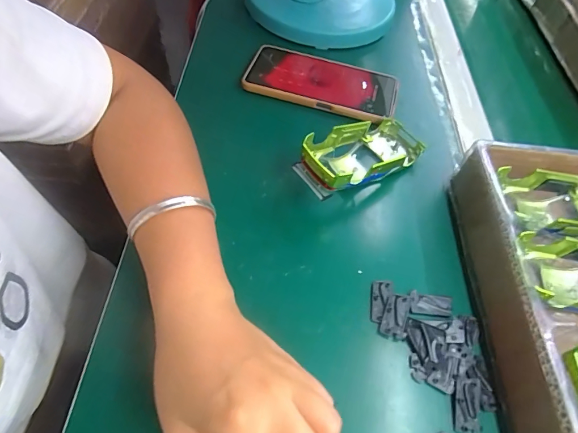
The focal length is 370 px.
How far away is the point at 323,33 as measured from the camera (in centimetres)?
44.9

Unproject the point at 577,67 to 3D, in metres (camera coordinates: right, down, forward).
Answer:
(0.370, -0.191, 0.463)

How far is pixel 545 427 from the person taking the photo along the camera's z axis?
211mm

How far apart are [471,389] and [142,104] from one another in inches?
12.43

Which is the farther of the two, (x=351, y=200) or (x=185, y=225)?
(x=351, y=200)

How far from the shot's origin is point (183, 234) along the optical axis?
245mm

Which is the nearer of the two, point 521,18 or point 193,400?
point 193,400

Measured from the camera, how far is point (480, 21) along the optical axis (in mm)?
685

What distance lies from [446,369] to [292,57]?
1.156 feet

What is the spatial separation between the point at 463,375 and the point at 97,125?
32.2 centimetres

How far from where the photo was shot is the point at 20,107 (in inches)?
9.54

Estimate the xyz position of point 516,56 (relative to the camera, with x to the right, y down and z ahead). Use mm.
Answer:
(368, -259, 589)

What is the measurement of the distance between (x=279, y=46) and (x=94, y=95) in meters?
0.239

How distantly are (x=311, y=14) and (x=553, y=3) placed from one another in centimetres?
35.8

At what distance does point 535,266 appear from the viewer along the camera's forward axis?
296mm

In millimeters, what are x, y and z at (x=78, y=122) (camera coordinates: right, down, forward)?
(-148, -67, 272)

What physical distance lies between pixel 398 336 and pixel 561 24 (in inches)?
20.17

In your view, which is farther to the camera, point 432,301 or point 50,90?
point 432,301

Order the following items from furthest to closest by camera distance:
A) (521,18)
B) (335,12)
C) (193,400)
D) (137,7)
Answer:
(137,7)
(521,18)
(335,12)
(193,400)

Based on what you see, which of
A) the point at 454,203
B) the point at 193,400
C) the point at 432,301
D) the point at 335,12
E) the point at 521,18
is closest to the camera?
the point at 193,400

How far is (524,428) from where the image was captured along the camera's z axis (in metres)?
0.226

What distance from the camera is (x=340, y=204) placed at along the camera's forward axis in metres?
0.348

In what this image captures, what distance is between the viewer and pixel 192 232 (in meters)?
0.249
